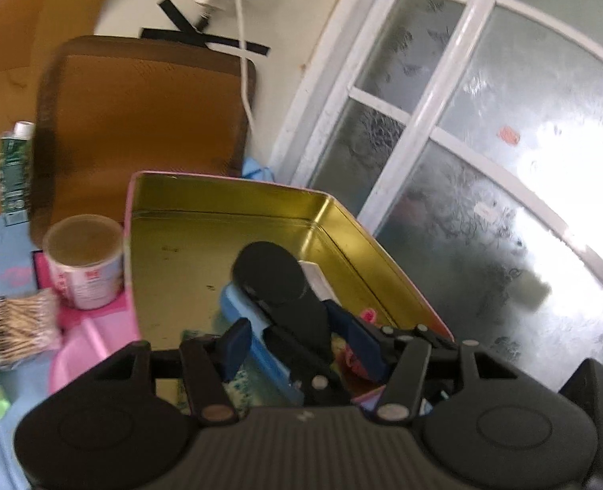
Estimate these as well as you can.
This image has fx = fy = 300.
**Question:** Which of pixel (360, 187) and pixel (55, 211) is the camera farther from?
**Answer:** Pixel (360, 187)

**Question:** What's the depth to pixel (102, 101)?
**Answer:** 30.4 cm

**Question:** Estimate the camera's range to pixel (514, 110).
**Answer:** 30.6 cm

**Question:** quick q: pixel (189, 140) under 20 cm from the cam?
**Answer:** No

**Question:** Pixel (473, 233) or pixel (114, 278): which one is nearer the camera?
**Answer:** Pixel (114, 278)

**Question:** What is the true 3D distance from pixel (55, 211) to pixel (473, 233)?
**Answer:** 60.0 cm

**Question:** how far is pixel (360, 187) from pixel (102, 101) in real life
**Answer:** 46.4 cm

